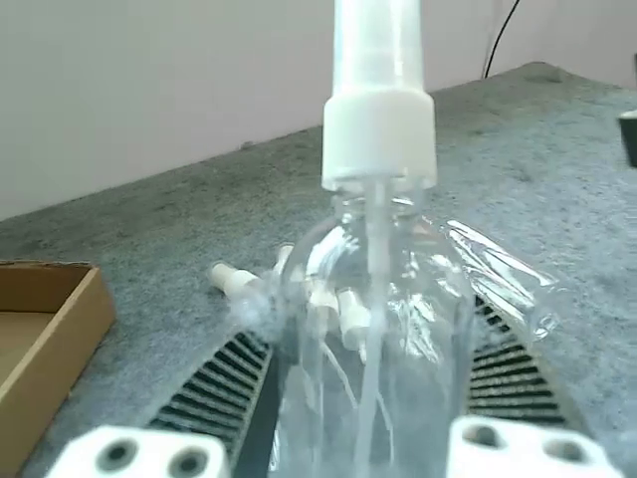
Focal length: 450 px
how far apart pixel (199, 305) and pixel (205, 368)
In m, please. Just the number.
0.21
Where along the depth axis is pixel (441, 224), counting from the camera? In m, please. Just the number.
0.36
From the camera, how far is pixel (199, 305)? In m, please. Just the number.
0.30
